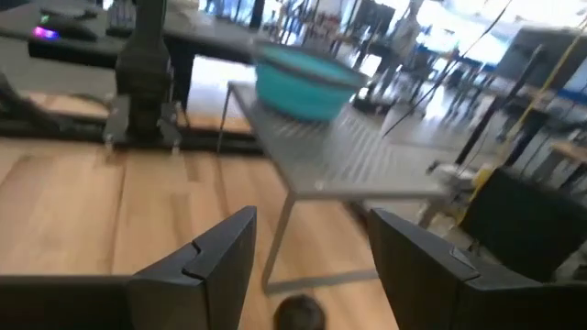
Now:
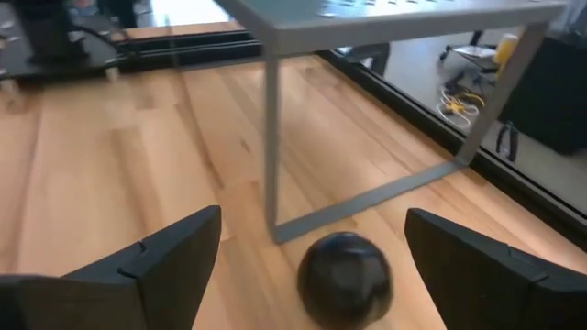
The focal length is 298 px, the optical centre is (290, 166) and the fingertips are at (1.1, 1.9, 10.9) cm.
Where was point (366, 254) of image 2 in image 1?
[315, 310]
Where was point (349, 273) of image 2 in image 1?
[304, 318]
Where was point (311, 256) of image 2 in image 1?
[283, 306]
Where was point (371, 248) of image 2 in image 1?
[319, 307]
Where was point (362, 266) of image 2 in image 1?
[311, 317]
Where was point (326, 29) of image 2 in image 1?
[320, 195]
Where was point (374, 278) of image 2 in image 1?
[316, 325]
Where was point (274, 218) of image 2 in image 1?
[268, 277]
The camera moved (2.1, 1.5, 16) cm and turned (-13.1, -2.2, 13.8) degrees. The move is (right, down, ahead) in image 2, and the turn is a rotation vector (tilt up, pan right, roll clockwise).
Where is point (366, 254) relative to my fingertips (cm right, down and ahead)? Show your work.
Same point in image 1: (315, 310)
Lens distortion: small, but the shift is too small to rely on once the turn is undone
Estimated depth ≈ 16.7 cm
Right of the camera = (x − centre x) × depth ÷ focal length = (366 − 290) × 16.7 ÷ 298 = 4.3 cm
Down from the camera = (y − centre y) × depth ÷ focal length = (254 − 166) × 16.7 ÷ 298 = 4.9 cm
Offset = (right, down, depth) − fingertips = (4.3, 4.9, 16.7) − (1.1, 1.9, 10.9) = (3.2, 3.0, 5.8) cm
If I closed now, would that point be between the fingertips? no
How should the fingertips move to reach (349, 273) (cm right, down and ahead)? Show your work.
Same point in image 1: (304, 318)
Lens distortion: small
Corrected for the turn = (304, 318) rotated by (13.1, 2.2, -13.8) degrees = (339, 233)
Shift in y = 233 − 273 = -40 px
Pixels from centre = 233 − 166 = 67 px
Depth = (focal length × move down − pixels from centre × move ahead) ÷ shift = (298 × 1.5 − 67 × 16) ÷ (-40) = (447 − 1072) ÷ (-40) = -625 ÷ (-40) = 15.6 cm
Right of the camera = (x − centre x) × depth ÷ focal length = (349 − 290) × 15.6 ÷ 298 = 3.1 cm
Down from the camera = (y − centre y) × depth ÷ focal length = (273 − 166) × 15.6 ÷ 298 = 5.6 cm
Offset = (right, down, depth) − fingertips = (3.1, 5.6, 15.6) − (1.1, 1.9, 10.9) = (2.0, 3.7, 4.7) cm
If I closed now, would that point be between the fingertips? no
